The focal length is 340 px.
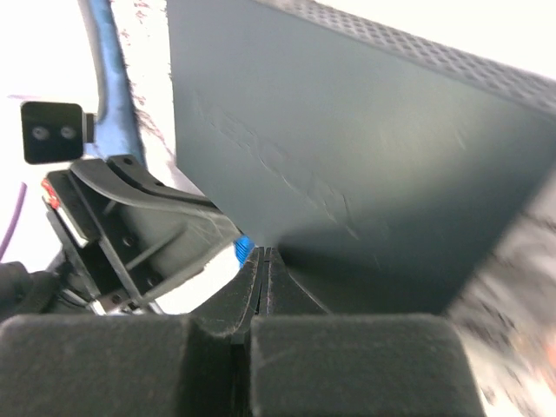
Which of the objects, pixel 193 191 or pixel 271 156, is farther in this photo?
pixel 193 191

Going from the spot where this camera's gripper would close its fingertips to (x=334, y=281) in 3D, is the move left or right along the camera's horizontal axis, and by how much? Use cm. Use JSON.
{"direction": "right", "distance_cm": 2.5}

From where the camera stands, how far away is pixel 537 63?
0.08m

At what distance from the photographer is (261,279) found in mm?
105

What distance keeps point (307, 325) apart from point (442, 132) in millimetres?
61

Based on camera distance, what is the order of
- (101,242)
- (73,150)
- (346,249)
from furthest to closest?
1. (73,150)
2. (101,242)
3. (346,249)

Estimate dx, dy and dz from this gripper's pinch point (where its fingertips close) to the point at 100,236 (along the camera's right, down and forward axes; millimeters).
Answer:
(-99, -4, 50)

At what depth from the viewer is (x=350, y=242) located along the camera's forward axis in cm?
10.8

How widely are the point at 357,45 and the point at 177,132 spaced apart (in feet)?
0.41

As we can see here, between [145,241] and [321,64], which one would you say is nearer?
[321,64]

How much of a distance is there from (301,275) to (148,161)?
9.10 inches

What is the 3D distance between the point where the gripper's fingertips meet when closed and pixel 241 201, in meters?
0.03

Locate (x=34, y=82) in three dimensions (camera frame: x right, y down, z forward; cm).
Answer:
(-36.2, -18.7, 49.6)

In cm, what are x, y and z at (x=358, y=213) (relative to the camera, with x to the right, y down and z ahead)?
(2.3, 0.1, 10.2)

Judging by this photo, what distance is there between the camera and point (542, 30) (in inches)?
3.03

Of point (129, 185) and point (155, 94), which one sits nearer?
point (129, 185)

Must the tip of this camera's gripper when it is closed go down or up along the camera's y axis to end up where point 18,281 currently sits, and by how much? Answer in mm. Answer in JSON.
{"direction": "down", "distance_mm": 30}

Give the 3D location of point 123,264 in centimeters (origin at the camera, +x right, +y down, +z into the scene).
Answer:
(-8.9, 3.1, 19.3)

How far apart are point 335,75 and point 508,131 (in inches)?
1.79

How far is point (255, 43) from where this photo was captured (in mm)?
114

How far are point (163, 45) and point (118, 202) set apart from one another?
10.4cm

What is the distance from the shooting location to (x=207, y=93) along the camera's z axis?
148 millimetres

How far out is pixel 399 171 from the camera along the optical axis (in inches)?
3.43

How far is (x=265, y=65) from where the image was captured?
113 mm

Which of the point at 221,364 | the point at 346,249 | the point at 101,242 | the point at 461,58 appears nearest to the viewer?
the point at 221,364

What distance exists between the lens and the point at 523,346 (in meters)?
0.11

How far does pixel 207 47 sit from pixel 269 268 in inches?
3.59
